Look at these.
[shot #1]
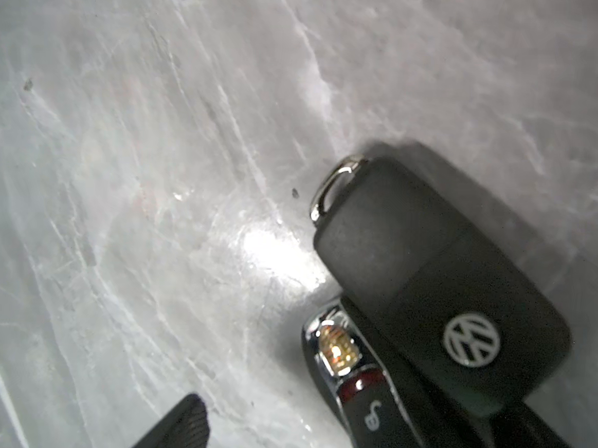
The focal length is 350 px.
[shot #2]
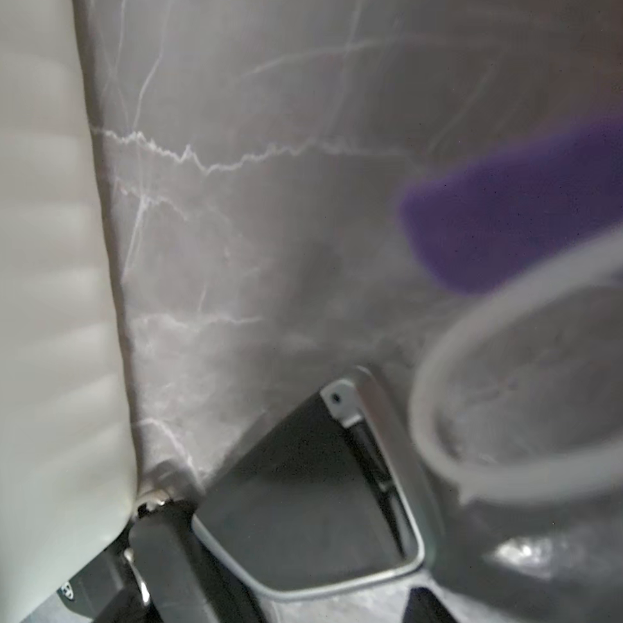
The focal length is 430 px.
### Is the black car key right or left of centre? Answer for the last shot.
left

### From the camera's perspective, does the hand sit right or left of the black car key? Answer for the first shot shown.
left

